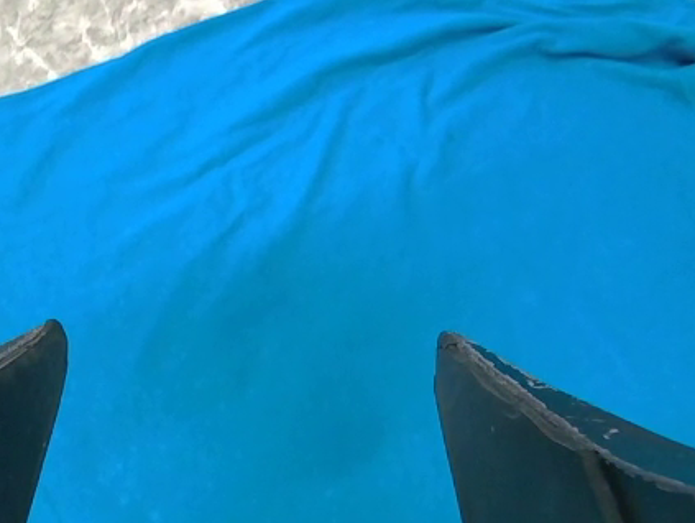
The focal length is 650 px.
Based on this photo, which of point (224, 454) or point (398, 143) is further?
point (398, 143)

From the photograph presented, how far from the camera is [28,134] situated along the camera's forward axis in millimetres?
376

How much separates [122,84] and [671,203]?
360 millimetres

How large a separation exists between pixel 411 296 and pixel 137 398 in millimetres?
163

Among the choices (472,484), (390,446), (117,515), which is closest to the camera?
(472,484)

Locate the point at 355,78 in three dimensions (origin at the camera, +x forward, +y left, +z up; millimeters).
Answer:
(432, -5, 122)

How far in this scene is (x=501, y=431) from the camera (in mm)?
108

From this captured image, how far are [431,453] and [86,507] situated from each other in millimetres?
179

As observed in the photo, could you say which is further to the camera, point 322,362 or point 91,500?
point 322,362

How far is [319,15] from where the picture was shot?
447 mm

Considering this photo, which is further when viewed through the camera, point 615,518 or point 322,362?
point 322,362

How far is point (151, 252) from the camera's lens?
36.0 centimetres

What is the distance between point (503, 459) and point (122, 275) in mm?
288

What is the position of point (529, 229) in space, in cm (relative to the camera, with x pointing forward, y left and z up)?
(40.9, -11.1, 2.0)

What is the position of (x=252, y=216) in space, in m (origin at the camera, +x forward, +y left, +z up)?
(0.379, 0.057, 0.027)

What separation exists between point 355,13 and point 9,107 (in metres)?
0.240

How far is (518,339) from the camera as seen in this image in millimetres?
379

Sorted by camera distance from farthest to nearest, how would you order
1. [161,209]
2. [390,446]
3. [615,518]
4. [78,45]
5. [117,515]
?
[78,45] → [161,209] → [390,446] → [117,515] → [615,518]

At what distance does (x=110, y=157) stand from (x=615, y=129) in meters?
0.330

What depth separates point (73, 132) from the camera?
38.1 centimetres

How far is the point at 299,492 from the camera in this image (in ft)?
1.067

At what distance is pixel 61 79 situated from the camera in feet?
1.296

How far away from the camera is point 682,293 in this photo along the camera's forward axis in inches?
16.12
